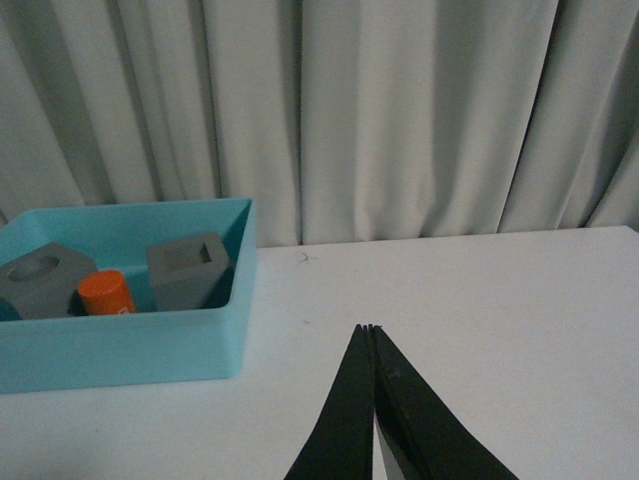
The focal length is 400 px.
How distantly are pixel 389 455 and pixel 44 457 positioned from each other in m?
0.403

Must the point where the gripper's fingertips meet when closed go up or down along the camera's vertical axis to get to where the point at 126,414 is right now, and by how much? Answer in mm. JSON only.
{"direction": "down", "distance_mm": 144}

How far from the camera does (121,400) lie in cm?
40.0

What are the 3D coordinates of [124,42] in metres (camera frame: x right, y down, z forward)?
(-0.232, -0.240, 0.467)

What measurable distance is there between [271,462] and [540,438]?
0.798 ft

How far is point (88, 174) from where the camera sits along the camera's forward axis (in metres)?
0.556

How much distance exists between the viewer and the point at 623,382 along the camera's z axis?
405 mm

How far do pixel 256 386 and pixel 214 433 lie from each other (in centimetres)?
6.1

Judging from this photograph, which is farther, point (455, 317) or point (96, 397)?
point (455, 317)

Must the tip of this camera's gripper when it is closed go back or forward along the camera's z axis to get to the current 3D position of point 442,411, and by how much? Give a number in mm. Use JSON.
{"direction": "back", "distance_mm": 31}

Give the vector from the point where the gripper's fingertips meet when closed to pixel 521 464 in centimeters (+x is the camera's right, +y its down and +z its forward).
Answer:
(16.5, 16.6, 23.7)

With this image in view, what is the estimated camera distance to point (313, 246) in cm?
63.6

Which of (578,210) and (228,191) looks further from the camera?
(578,210)

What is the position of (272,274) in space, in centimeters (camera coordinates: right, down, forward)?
(-6.9, 4.3, 57.6)

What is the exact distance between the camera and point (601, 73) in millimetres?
492

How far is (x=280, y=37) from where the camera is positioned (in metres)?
0.466

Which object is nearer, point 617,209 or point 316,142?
point 316,142

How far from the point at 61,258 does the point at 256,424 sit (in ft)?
0.994

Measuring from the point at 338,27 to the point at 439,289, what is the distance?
34.9cm

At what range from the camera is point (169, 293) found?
429mm

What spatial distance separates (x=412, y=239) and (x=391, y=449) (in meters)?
0.588

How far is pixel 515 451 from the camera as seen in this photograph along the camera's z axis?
347mm

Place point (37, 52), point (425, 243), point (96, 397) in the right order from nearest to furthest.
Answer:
1. point (96, 397)
2. point (37, 52)
3. point (425, 243)

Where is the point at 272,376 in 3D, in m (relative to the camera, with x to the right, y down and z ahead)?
(-0.051, 0.140, 0.422)

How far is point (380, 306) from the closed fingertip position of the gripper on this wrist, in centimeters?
42.1

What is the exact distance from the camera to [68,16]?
42.4 cm

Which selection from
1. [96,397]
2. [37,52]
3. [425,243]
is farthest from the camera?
[425,243]
